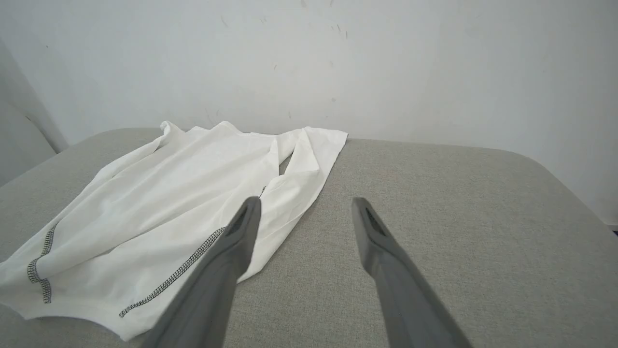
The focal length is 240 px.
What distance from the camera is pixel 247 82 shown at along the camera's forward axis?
65.1 centimetres

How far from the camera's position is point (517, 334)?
20.7cm

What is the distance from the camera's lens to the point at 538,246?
27.9 centimetres

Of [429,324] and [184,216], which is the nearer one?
[429,324]

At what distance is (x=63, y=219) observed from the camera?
32.9 centimetres

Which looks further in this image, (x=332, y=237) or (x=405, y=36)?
(x=405, y=36)

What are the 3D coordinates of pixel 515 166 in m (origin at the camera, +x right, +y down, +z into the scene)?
(0.375, -0.046, 0.426)

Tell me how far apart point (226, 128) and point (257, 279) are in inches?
15.67

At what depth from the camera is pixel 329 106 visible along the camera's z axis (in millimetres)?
639

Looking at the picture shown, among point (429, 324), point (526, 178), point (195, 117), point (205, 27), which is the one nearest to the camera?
point (429, 324)

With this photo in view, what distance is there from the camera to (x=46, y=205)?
0.363m

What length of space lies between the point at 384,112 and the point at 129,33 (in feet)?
2.407

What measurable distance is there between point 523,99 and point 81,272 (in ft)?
2.809

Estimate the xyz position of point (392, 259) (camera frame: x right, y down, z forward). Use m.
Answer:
(0.028, 0.023, 0.082)

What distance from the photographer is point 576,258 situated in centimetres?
26.6

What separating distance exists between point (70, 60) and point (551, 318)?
1253 millimetres

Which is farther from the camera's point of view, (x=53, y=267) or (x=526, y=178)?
(x=526, y=178)

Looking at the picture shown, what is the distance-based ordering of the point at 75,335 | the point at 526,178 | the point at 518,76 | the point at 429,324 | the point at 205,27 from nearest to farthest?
1. the point at 429,324
2. the point at 75,335
3. the point at 526,178
4. the point at 518,76
5. the point at 205,27

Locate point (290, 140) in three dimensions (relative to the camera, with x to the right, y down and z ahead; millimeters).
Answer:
(-38, -105, 487)

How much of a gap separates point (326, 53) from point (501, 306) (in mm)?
576

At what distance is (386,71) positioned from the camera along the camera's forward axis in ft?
1.836

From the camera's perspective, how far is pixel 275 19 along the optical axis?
1.798ft

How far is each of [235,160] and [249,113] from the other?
344mm
